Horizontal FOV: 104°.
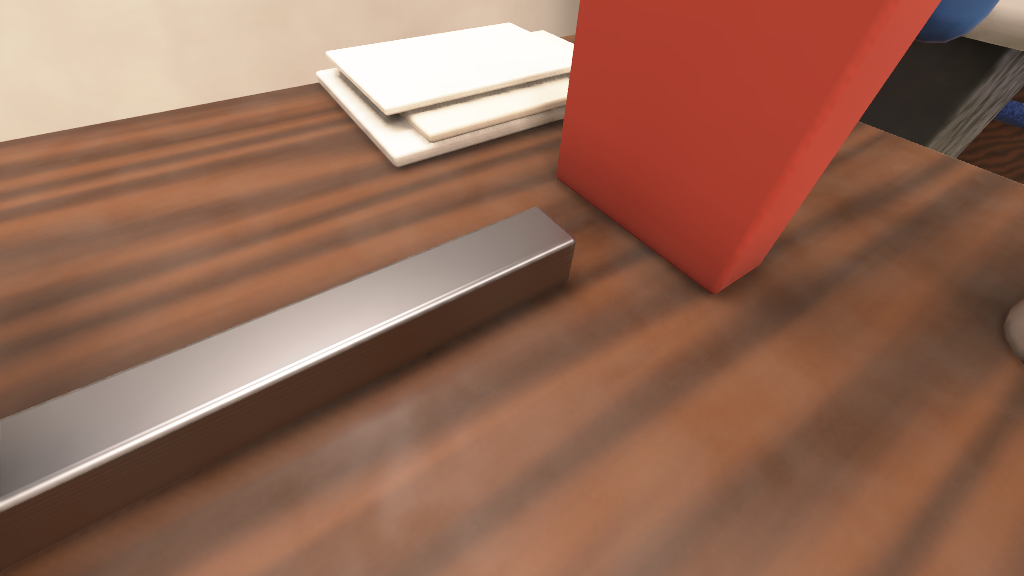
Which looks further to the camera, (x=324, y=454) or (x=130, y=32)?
(x=130, y=32)

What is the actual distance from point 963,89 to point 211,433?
2.210ft

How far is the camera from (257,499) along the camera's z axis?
0.125 metres

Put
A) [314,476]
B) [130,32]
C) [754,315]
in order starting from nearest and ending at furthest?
1. [314,476]
2. [754,315]
3. [130,32]

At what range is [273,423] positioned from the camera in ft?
0.443

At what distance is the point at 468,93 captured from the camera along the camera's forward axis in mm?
283

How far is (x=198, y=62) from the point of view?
108.5 cm

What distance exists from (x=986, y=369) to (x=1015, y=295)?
0.067 meters

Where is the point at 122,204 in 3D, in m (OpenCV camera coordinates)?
(-0.214, -0.046, 0.221)

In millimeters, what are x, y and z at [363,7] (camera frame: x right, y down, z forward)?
(-452, -854, 1222)

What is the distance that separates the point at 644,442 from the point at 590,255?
0.097 m

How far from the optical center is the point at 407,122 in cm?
27.7

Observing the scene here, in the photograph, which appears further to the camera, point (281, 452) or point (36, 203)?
point (36, 203)

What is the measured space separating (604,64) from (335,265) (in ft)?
0.524

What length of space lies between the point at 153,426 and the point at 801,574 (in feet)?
0.624

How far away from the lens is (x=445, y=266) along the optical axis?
0.158 metres

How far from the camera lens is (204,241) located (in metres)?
0.204

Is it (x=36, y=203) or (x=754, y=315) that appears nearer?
(x=754, y=315)

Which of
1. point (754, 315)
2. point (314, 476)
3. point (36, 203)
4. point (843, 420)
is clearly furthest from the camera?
point (36, 203)

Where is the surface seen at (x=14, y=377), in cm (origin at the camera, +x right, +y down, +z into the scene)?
(-18.6, 3.3, 15.0)

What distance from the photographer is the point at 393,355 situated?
150 millimetres

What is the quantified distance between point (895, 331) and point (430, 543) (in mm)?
214

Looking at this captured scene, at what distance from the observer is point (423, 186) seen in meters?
0.244
